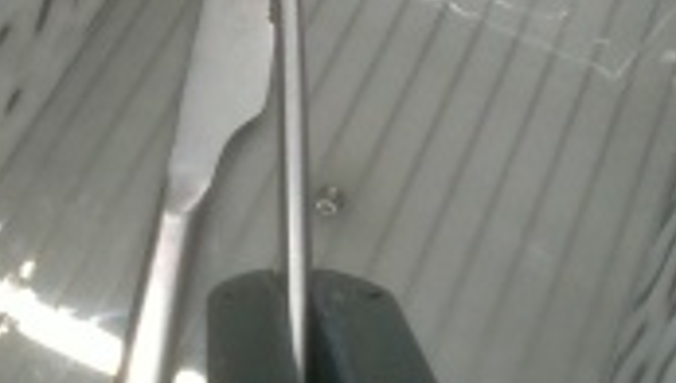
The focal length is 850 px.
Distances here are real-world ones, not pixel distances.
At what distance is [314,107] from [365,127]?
1.4 centimetres

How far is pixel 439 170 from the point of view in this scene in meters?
0.217

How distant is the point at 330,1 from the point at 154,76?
0.170 feet

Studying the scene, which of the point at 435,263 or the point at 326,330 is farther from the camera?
the point at 435,263

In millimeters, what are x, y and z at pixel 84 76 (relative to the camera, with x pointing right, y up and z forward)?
(-64, 29, 210)

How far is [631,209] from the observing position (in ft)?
0.722

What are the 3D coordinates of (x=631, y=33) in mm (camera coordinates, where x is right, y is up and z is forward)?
(76, 41, 244)

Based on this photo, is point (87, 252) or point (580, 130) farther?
point (580, 130)

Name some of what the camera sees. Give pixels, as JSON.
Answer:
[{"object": "thin metal utensil", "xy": [283, 48]}]

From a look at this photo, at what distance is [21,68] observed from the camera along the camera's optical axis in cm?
18.5

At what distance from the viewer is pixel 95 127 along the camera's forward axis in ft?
0.675

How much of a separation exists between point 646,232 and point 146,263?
0.396 ft

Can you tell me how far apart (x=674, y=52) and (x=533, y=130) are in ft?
0.156

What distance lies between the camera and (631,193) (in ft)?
0.728

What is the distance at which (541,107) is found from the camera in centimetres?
23.0

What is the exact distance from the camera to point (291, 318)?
93 millimetres

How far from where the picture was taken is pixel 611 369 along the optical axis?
199 mm

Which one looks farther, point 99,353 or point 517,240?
point 517,240
